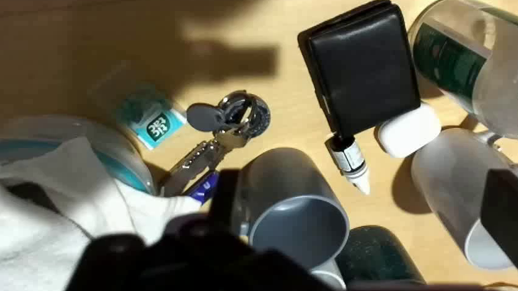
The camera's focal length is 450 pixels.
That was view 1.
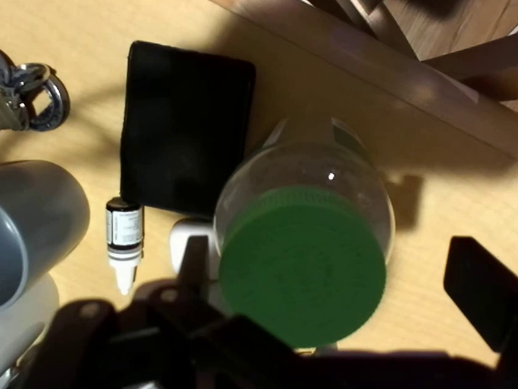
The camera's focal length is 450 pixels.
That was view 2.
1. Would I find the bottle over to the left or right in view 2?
Left
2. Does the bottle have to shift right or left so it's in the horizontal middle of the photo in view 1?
Left
